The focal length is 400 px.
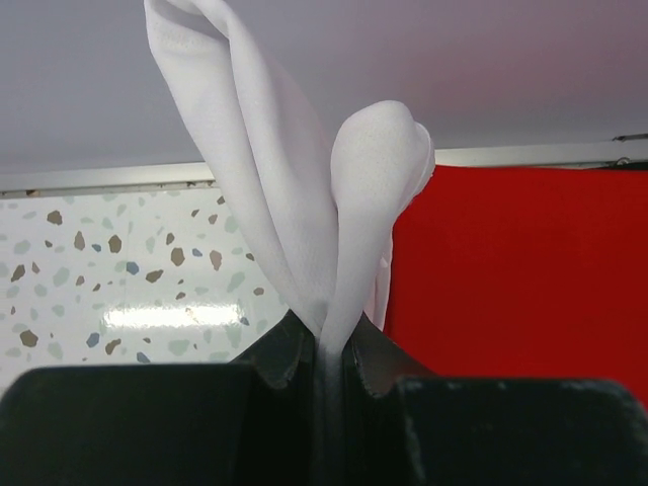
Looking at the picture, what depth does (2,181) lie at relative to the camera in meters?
0.436

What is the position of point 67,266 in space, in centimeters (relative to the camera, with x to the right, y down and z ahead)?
(-27.8, 1.8, 41.3)

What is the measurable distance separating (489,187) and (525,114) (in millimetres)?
66

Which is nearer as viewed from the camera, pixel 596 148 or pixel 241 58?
pixel 241 58

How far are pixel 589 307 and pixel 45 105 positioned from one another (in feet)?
1.543

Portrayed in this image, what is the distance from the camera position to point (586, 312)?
0.339 meters

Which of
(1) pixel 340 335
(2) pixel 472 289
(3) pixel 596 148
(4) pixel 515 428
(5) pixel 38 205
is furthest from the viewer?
(5) pixel 38 205

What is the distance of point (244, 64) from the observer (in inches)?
4.09

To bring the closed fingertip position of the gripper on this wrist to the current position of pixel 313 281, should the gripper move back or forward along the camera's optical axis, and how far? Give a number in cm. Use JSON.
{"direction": "back", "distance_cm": 4.9}

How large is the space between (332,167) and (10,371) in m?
0.462

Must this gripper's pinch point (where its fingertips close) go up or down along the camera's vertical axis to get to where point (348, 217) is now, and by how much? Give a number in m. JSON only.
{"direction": "up", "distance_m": 0.026}

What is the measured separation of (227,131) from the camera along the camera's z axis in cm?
10.6

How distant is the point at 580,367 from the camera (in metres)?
0.332

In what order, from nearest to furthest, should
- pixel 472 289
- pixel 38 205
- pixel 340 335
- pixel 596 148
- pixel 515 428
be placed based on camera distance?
1. pixel 515 428
2. pixel 340 335
3. pixel 472 289
4. pixel 596 148
5. pixel 38 205

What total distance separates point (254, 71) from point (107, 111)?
0.267 meters

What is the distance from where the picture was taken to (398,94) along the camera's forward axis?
29.5 centimetres

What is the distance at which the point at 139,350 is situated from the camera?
0.393 m

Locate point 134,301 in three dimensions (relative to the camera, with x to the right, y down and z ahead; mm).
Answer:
(-201, 53, 401)

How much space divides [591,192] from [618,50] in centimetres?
13.6

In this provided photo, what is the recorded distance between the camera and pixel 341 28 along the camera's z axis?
223 mm

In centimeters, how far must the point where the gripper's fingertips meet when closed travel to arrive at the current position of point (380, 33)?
16.5

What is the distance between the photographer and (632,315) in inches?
13.30

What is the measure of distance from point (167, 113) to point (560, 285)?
360 millimetres

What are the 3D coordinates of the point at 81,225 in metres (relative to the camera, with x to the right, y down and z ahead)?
(-0.266, -0.025, 0.419)

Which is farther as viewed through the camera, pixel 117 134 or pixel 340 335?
pixel 117 134

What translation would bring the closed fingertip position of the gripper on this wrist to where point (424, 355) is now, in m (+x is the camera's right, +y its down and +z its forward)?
(0.078, 0.071, 0.181)

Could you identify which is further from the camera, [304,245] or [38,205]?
[38,205]
